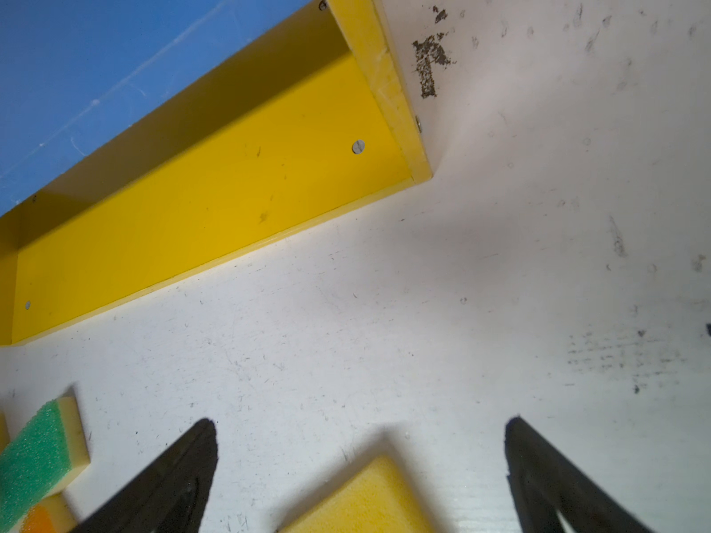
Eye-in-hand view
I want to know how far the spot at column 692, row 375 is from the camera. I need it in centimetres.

13.7

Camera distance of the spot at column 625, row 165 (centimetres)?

15.8

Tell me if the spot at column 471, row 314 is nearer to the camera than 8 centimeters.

No.

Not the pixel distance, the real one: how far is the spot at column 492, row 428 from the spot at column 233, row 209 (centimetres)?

23.4

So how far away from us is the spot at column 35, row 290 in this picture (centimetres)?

35.2

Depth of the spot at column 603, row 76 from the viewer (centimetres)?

16.8

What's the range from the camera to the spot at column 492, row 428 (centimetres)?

16.7

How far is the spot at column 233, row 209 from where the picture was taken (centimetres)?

25.0

